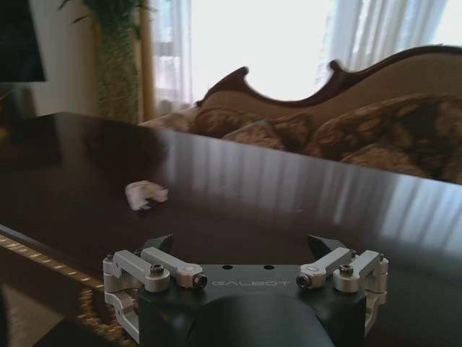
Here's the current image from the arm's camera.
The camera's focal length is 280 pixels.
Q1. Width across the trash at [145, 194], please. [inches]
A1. Something like 1.6in.

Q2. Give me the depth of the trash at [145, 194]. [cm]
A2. 39.8cm, roughly.

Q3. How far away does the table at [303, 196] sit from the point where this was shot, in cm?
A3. Around 45.1cm.

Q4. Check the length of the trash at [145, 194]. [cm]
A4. It's about 5.8cm long.

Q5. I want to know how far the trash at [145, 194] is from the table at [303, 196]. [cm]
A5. Around 24.3cm.

